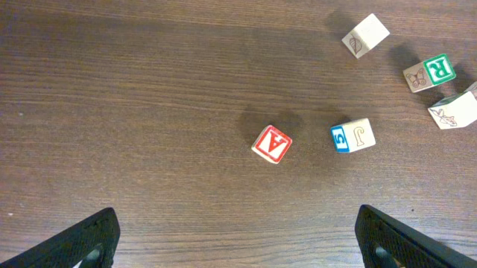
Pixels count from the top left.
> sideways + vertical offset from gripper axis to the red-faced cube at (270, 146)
right: 33 millimeters / down: 48 millimeters
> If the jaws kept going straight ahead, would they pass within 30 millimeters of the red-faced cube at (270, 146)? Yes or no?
no
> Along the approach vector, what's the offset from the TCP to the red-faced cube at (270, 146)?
about 148 millimeters
